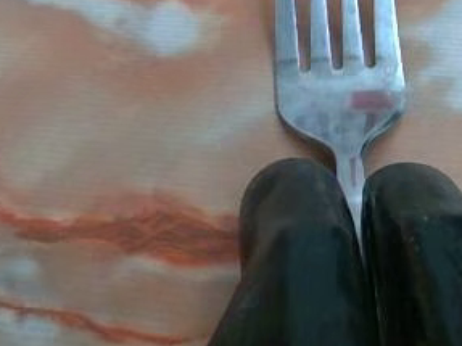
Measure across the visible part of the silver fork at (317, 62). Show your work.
Real span ≈ 2.5 cm
Endpoints: (274, 65), (399, 59)
Apparent span = √((399 − 274)² + (65 − 59)²) = 125 px
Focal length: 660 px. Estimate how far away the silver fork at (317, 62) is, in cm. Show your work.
Distance from the camera = focal length × real span ÷ apparent span = 660 × 2.5 ÷ 125 = 13.2 cm
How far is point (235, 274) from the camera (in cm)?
10.7
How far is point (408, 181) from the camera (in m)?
0.094
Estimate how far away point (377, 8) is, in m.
0.136
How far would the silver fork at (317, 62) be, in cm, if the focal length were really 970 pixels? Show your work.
Distance from the camera = focal length × real span ÷ apparent span = 970 × 2.5 ÷ 125 = 19.4 cm
